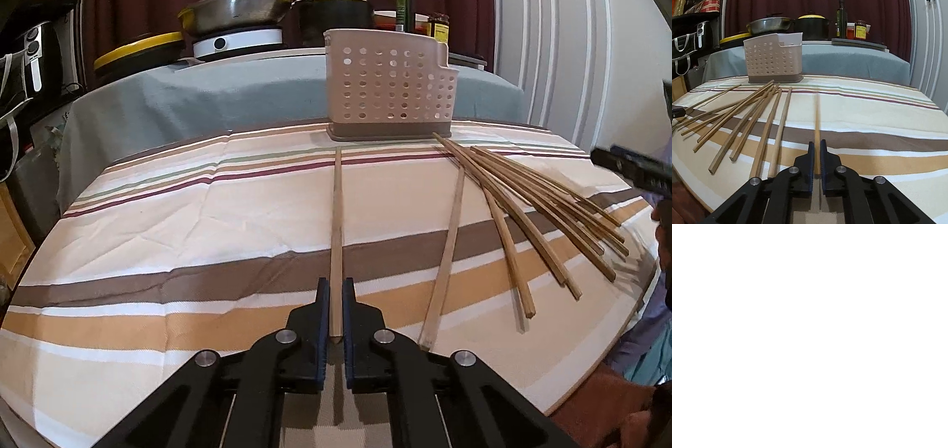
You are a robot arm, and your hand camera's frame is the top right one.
Query: Tell me how far into the scene the point at (776, 51) sits, measured from the camera. In inches, please.
Result: About 12.4 inches
Query: Say whether the point at (740, 136) is located less than 3 inches from the camera that shot this. Return a boolean.
Result: False
Query: what depth is the point at (779, 28) at
In inches, please.
Result: About 25.3 inches
Query: From the viewpoint of this shot, is the loose chopsticks at pixel (753, 120) under 5 inches away? Return a boolean.
Result: False
Query: Length of the straight line joining the loose chopsticks at pixel (753, 120) and the point at (779, 28)? In inches, please.
Result: About 28.2 inches
